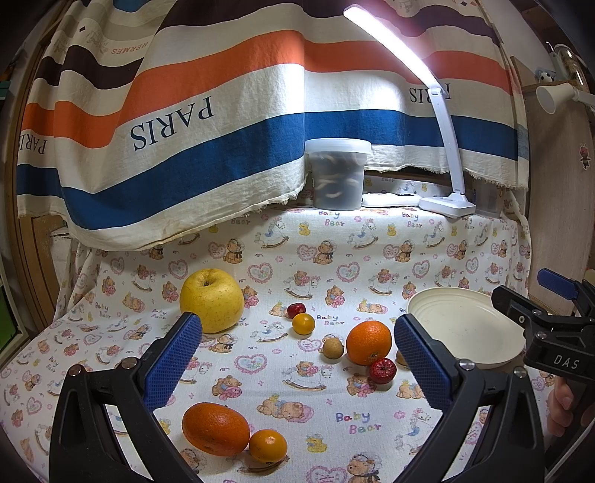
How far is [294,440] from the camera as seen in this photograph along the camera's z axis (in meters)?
0.135

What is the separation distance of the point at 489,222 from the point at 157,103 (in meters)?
0.599

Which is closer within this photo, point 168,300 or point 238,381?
point 238,381

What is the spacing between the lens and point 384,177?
423 mm

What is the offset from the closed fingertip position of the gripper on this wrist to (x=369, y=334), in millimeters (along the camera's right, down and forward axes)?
(74, 51, 78)

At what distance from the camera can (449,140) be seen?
12.12 inches

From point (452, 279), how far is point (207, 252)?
16.87 inches

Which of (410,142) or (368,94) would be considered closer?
(368,94)

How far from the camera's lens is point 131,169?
0.235 meters

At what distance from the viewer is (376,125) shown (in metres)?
0.331

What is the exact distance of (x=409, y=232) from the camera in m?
0.327

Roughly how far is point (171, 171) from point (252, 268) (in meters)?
0.179

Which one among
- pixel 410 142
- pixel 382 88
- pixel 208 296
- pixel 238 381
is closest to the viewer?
pixel 238 381

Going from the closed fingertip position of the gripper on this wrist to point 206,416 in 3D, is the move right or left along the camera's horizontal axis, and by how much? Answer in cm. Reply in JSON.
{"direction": "left", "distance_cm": 6.0}

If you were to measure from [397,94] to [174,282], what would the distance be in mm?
495

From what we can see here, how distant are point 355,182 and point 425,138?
23.0cm

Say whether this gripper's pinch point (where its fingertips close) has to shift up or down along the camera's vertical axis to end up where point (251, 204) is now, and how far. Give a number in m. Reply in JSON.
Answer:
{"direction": "up", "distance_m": 0.090}

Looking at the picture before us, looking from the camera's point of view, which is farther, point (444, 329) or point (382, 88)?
point (382, 88)

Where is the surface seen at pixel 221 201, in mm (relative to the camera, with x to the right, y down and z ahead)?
(-92, -57, 268)

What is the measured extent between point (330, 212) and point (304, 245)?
61 millimetres

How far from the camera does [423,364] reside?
72mm

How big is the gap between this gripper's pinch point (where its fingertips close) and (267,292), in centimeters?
21.7

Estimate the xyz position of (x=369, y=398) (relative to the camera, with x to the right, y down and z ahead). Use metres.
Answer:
(0.069, 0.143, 0.174)

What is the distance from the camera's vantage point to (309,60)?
0.289 metres

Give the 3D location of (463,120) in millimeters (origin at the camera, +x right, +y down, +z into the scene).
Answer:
(301, -230, 281)

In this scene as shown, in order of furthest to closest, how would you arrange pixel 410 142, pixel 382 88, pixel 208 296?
pixel 410 142 → pixel 382 88 → pixel 208 296

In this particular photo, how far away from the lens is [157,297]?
1.054 ft
